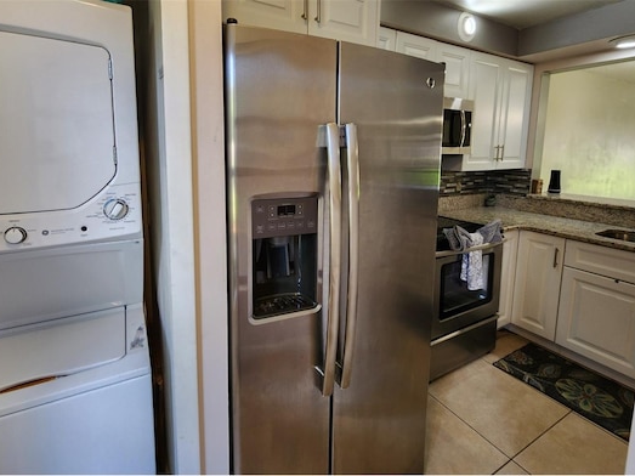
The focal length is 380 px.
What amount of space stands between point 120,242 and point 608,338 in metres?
2.74

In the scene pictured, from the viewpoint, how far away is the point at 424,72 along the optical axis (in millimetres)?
1267

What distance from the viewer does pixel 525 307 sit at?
2.88 meters

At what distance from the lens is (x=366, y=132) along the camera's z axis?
1.14 meters

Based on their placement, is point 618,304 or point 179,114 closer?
point 179,114

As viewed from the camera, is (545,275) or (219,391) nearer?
(219,391)

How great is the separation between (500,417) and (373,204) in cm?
162

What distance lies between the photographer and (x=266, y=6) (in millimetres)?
1320

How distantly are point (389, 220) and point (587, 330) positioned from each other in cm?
205

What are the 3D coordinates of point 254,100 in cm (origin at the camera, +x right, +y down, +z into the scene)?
(-16, -35, 95)

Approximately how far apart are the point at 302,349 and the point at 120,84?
0.93m

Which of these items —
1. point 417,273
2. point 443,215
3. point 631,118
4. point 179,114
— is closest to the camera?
point 179,114

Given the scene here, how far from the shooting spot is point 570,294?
2588 millimetres

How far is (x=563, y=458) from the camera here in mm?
1873

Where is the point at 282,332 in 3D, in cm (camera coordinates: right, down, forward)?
(-11, 28, 112)

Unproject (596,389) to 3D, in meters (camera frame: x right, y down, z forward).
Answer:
(1.65, 0.90, 2.39)

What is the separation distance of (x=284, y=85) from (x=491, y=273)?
2164mm

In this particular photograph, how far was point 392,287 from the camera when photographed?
1.31 metres

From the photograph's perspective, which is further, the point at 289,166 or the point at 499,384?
the point at 499,384

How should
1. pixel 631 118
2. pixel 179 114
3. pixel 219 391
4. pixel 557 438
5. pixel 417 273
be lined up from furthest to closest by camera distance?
pixel 631 118, pixel 557 438, pixel 417 273, pixel 219 391, pixel 179 114

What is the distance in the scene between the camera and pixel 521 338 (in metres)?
2.99

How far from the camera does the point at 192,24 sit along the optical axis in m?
0.88

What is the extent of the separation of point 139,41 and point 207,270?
908 mm
